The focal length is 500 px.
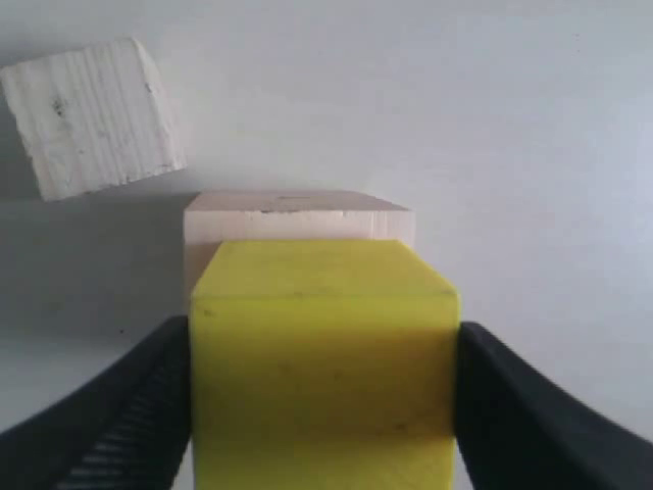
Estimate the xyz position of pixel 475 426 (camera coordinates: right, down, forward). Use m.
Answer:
(0.030, 0.040, 0.099)

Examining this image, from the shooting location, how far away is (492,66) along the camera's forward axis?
0.25 m

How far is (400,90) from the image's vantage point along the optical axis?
0.813 feet

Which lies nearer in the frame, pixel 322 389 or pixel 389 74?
pixel 322 389

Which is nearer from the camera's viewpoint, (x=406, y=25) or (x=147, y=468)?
(x=147, y=468)

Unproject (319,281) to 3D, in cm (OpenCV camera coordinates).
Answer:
(-0.1, 1.4, 11.7)

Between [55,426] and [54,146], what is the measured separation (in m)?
0.14

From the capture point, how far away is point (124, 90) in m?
0.18

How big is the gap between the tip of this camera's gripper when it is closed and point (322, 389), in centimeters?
1.6

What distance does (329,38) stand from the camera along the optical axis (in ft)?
0.78

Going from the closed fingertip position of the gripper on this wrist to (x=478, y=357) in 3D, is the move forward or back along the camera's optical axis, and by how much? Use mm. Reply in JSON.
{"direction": "back", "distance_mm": 20}

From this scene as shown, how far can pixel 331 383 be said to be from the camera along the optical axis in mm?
98

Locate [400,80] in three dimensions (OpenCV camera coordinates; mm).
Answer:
(37, -70, 247)

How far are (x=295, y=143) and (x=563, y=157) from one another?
14.2 centimetres

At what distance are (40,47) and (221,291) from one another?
17.7cm

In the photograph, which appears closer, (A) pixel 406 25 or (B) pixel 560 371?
(A) pixel 406 25

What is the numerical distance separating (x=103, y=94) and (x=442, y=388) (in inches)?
5.94

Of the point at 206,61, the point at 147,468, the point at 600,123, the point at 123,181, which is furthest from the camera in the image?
the point at 600,123

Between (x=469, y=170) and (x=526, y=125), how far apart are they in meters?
0.04

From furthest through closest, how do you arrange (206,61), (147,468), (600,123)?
(600,123), (206,61), (147,468)

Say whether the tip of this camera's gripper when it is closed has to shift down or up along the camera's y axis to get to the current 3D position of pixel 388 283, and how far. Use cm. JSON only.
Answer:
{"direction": "up", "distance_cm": 1.8}

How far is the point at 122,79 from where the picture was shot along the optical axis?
0.596ft

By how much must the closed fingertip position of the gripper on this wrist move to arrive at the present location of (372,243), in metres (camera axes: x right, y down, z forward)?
(0.014, -0.025, 0.045)

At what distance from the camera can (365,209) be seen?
0.17 meters

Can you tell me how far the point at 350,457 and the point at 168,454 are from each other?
0.05 metres

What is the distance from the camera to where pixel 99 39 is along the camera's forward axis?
0.733 ft

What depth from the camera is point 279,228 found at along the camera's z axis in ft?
0.55
